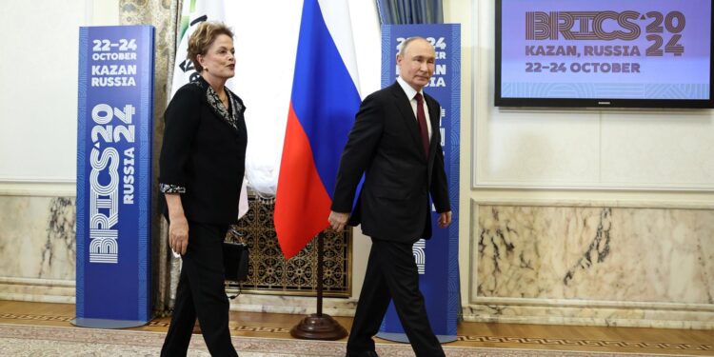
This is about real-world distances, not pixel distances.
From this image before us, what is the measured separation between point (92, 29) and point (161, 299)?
1.68 meters

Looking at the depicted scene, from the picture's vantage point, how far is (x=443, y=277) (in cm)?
357

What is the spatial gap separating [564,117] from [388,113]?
5.69ft

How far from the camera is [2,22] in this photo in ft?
14.4

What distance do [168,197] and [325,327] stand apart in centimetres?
158

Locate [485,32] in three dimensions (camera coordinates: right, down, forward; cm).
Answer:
(81, -92, 405)

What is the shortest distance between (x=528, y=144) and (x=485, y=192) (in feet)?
1.32

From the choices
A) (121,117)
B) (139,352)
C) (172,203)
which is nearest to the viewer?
(172,203)

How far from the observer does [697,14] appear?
393 cm

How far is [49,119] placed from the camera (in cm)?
434

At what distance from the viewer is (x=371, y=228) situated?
2717 mm

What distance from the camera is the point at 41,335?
3.41 m

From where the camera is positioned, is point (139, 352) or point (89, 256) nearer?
point (139, 352)

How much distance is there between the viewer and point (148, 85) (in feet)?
12.3

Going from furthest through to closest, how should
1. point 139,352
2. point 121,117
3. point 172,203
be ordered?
point 121,117 > point 139,352 > point 172,203

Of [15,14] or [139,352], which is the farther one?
[15,14]

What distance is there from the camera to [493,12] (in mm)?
4043

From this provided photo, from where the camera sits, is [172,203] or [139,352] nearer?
[172,203]

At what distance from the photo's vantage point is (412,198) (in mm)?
2699

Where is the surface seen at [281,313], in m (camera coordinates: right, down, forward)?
(-0.49, 0.87, 4.12)

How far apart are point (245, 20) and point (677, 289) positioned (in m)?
3.20

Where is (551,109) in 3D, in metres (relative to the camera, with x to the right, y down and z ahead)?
(1.21, -0.43, 4.00)

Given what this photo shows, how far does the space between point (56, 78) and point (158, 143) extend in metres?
0.94
